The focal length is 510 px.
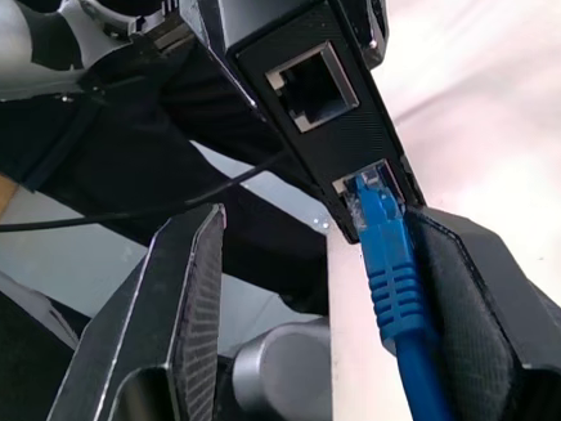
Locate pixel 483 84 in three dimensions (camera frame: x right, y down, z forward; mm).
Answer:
(112, -70, 280)

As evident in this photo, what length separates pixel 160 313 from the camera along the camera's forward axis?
0.217 ft

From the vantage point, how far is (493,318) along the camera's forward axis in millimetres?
63

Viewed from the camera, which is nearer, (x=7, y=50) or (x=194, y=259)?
(x=194, y=259)

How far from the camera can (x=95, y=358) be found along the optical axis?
2.45 inches

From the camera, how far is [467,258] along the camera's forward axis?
0.237ft

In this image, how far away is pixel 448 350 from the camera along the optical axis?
77 mm

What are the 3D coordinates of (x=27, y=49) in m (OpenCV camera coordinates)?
(-0.141, -0.090, 0.277)

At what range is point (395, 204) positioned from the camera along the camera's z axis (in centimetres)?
9.4

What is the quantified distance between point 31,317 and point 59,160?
44.2cm

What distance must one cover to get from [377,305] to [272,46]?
0.166 feet

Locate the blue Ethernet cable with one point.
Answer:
(389, 258)

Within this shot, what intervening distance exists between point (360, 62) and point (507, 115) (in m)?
0.190

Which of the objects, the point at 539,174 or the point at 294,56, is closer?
the point at 294,56

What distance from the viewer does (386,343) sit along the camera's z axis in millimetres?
81

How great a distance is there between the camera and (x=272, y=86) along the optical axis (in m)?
0.099

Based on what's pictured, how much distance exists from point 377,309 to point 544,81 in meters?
0.222

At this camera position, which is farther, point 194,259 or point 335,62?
point 335,62
